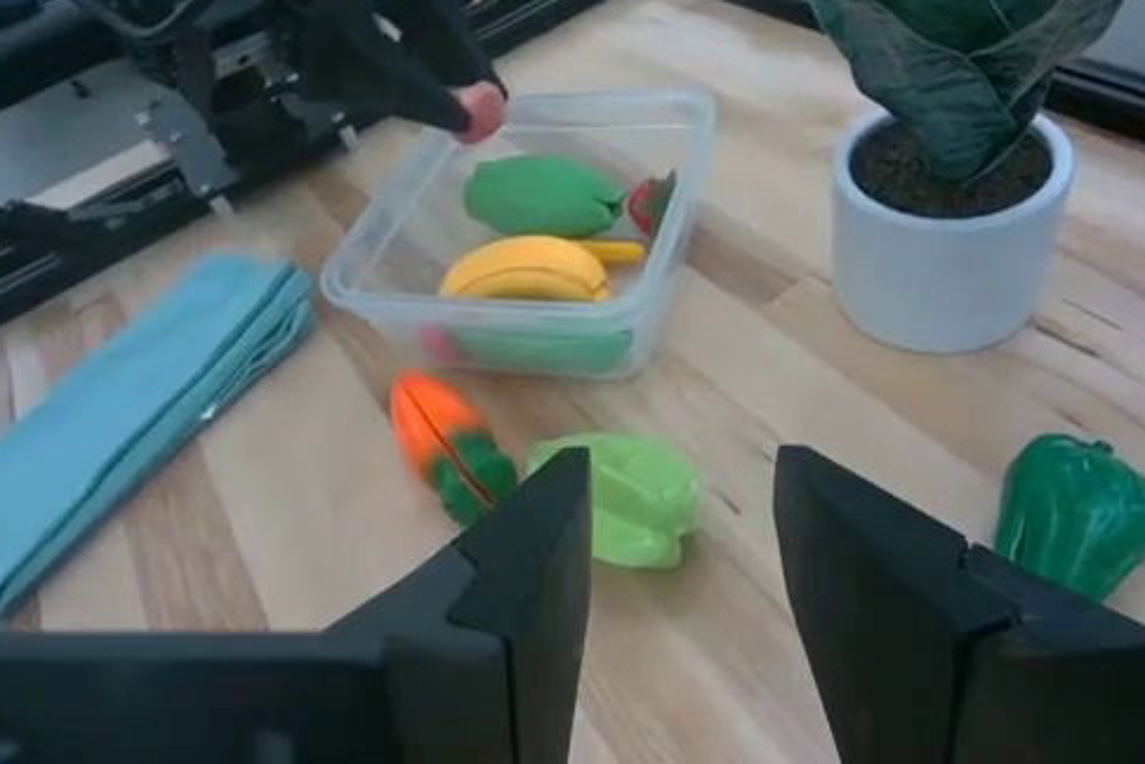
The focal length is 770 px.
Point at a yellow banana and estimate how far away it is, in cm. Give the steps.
Position in the image: (533, 269)
Opposite edges: (448, 268), (606, 268)
Size in pixels = 606 − 448 = 158 px
Real size ≈ 8.5 cm
Depth = focal length × real size / size in pixels = 770 × 8.5 / 158 = 41.4 cm
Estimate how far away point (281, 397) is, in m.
0.417
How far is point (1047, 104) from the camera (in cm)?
44.5
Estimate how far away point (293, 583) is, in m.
0.335
